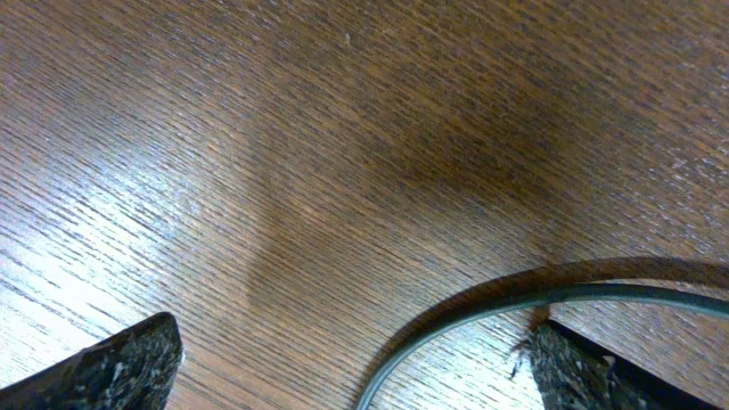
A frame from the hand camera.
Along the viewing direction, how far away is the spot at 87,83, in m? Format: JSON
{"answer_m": 0.096}

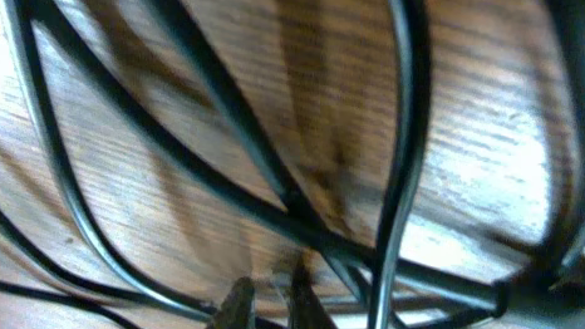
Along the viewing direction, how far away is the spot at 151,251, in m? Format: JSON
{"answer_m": 0.102}

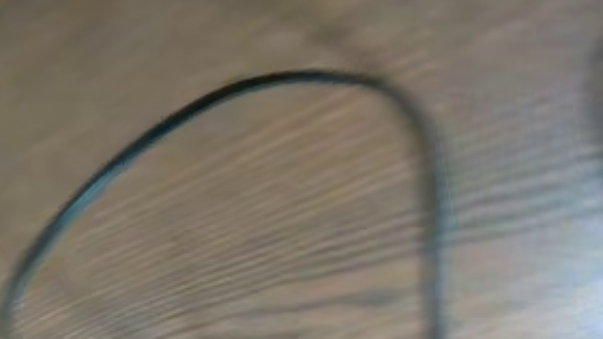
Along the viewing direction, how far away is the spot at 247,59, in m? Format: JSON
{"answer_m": 0.235}

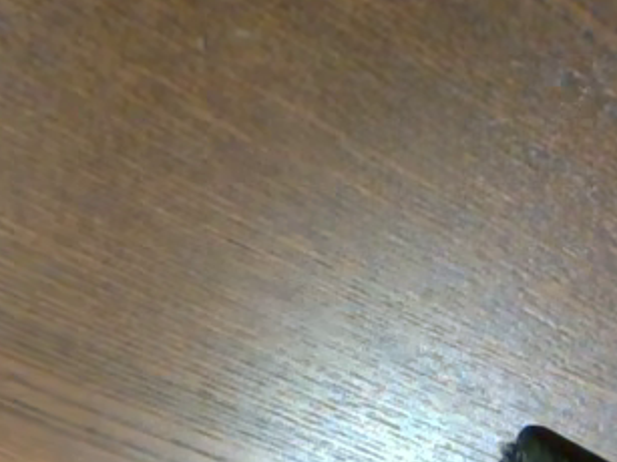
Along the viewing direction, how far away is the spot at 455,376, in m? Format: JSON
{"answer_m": 0.189}

